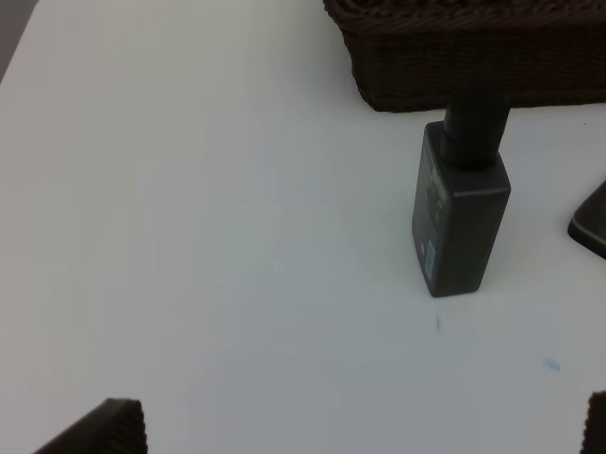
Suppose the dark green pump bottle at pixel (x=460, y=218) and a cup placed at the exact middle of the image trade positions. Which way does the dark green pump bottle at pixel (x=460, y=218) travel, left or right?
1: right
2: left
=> 2: left
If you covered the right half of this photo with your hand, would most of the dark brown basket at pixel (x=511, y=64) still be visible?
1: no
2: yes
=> 1: no
